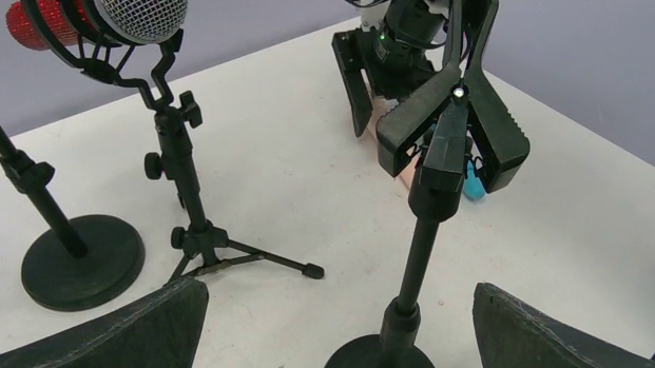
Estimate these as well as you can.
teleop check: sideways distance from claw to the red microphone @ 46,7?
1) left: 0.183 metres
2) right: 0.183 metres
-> 1
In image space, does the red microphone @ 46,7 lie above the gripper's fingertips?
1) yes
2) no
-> 1
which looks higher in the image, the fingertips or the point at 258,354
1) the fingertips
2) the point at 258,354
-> 1
